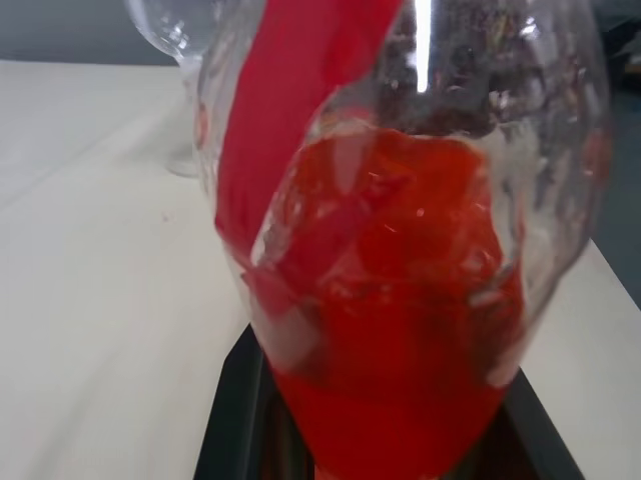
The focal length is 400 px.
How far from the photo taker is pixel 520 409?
67 mm

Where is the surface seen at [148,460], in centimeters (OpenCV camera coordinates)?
(-6.1, 7.8, 13.9)

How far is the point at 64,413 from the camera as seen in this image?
152 mm

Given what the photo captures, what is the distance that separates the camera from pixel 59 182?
0.300m

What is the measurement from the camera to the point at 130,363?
17.1 cm

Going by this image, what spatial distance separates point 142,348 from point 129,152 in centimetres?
22.6

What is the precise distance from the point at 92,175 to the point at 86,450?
232 millimetres

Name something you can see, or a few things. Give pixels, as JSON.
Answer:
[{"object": "drink", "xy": [401, 330]}]

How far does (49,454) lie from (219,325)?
0.078 m

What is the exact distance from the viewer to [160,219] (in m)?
0.261

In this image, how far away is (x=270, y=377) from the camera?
62 millimetres

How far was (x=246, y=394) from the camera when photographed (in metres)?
0.062

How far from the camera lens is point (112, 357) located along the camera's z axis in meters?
0.173

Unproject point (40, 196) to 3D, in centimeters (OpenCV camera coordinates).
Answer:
(-20.4, -3.4, 28.4)

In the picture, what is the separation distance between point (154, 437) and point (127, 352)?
45mm

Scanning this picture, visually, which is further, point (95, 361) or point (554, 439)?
point (95, 361)
